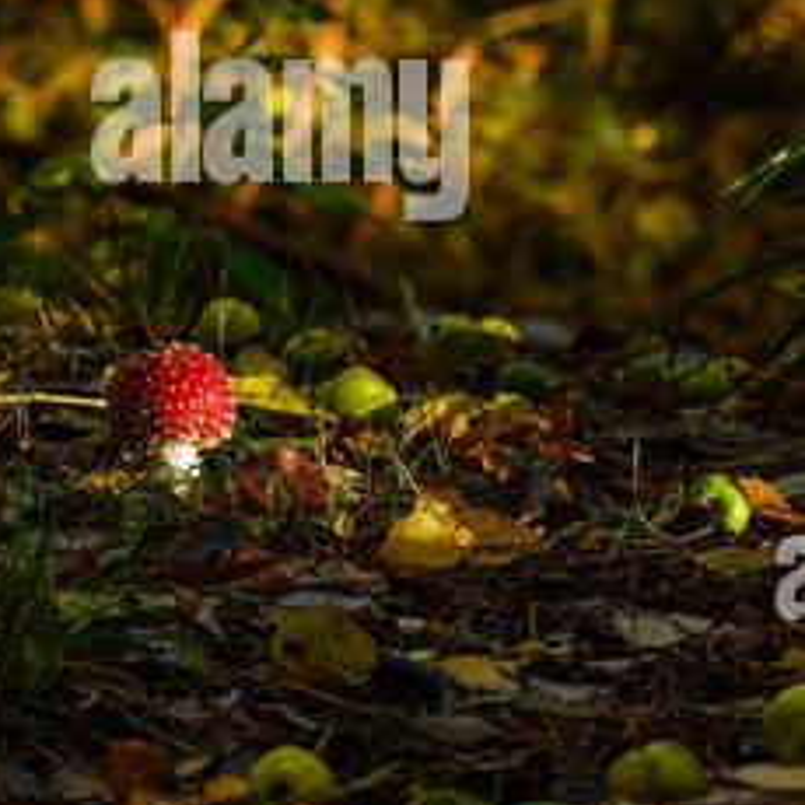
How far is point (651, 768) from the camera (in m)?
2.721
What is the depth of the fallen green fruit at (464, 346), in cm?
419.1
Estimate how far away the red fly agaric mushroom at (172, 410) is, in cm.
344.7
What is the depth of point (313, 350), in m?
4.012
